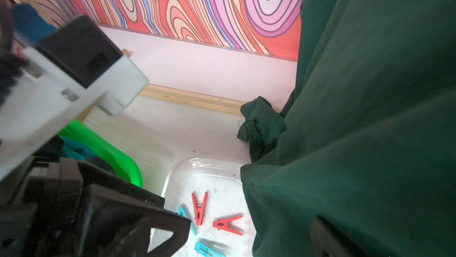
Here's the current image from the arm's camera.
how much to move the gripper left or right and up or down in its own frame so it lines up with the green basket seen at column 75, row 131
29.5cm left, 5.2cm down.
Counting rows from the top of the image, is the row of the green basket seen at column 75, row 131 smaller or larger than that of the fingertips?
Smaller.
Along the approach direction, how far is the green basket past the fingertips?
21.3cm.
